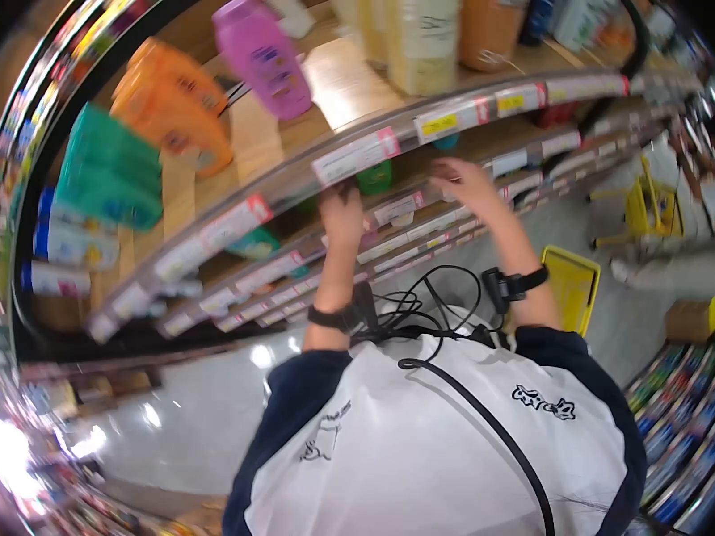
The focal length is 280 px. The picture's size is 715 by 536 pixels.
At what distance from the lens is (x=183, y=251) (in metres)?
0.298

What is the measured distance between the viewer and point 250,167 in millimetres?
286

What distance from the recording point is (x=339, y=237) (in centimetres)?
37.5

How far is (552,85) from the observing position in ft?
0.807

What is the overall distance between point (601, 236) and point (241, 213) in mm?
1813

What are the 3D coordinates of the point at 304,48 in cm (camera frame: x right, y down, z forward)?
(-7.5, -31.7, 29.7)

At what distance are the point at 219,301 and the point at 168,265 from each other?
243 mm

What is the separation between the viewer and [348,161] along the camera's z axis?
28.6cm

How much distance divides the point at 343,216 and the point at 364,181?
0.339 ft

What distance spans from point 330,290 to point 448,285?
1051mm

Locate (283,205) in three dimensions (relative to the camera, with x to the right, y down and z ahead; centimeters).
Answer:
(-8.6, -7.3, 30.5)

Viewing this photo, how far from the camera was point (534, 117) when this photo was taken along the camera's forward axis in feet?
1.471

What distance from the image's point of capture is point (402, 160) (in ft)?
1.476

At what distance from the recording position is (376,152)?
0.285 meters

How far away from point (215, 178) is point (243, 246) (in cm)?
14.4

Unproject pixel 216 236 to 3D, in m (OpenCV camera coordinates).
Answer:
(-0.171, -0.040, 0.302)

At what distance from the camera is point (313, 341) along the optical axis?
1.210 ft
